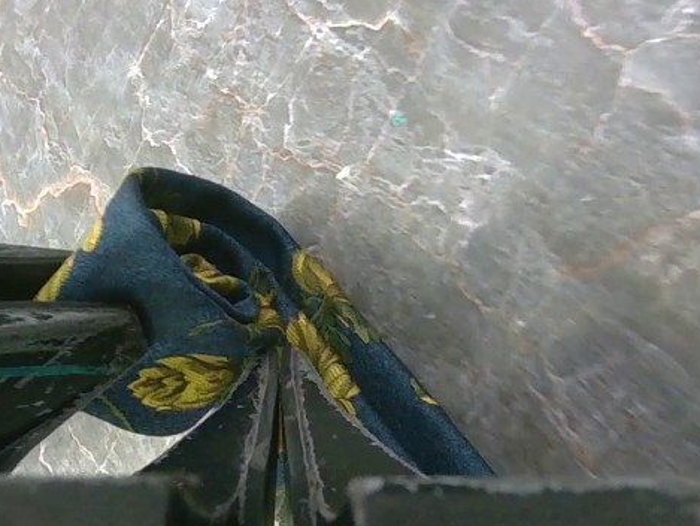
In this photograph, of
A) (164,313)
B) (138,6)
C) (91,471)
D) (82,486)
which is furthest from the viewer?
(138,6)

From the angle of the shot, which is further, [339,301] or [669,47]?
[339,301]

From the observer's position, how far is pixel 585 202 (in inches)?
5.11

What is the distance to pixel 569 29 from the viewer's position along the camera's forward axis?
0.14 meters

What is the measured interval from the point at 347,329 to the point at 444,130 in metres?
0.05

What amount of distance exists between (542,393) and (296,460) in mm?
63

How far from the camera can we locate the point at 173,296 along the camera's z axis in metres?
0.12

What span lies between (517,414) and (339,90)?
0.09m

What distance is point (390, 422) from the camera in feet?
0.47

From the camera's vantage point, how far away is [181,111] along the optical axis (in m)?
0.20

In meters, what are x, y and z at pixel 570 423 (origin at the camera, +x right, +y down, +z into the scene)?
(0.041, 0.030, 0.125)

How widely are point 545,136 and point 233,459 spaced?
9.2 centimetres

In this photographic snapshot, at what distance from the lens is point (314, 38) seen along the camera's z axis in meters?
0.17

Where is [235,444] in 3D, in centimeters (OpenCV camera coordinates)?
(-1.6, 2.5, 8.8)

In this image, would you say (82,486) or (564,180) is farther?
(564,180)

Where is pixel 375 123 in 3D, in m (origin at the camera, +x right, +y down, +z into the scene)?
(0.006, -0.034, 0.160)

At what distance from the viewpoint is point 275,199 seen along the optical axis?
17.3 centimetres

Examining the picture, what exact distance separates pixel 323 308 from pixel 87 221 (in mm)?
112

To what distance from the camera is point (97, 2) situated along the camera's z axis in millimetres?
235

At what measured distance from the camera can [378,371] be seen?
144mm

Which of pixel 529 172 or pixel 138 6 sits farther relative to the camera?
pixel 138 6

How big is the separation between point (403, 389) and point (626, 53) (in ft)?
0.26

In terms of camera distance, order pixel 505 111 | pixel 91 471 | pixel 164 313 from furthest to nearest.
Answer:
pixel 91 471 → pixel 505 111 → pixel 164 313
